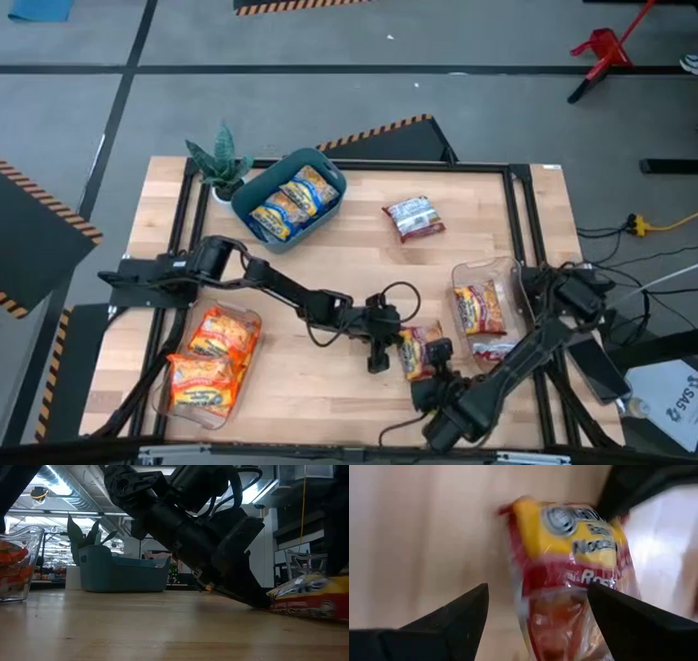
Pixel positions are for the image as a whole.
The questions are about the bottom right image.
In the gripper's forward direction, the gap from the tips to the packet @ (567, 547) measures 1.0 centimeters.
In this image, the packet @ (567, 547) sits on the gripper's right.
